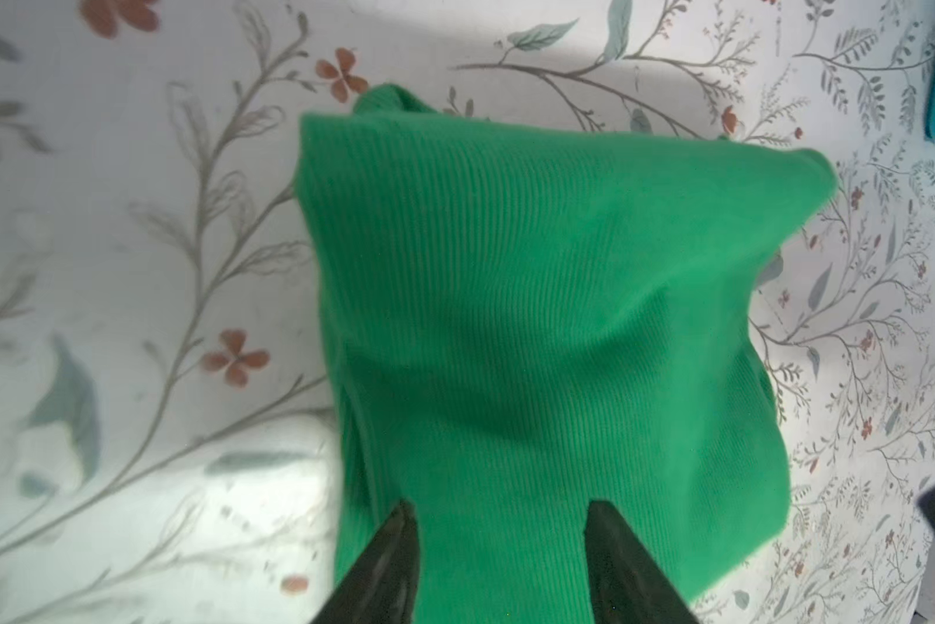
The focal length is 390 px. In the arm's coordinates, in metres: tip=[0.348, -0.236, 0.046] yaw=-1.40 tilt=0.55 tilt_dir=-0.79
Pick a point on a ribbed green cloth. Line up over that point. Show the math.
Ribbed green cloth: pixel (541, 266)
Where the gripper would land: (478, 489)
Gap right in the image ~ 0.015 m
Gap up in the image ~ 0.057 m
Image right, in the arm's axes = (cos(yaw), sin(yaw)) = (cos(-1.40), sin(-1.40)) = (0.170, -0.985)
Image up, in the arm's axes = (-sin(yaw), cos(yaw)) = (0.985, 0.170)
Move = gap right * image right + gap up * image up = 0.015 * (0.170, -0.985) + 0.057 * (0.985, 0.170) = (0.059, -0.005) m
Goal = tip + move = (0.348, -0.236) + (0.059, -0.005) = (0.407, -0.241) m
Length of the move = sqrt(0.059**2 + (-0.005)**2) = 0.059 m
Lined up to begin with (within 0.02 m)? 0.059 >= 0.02, so no
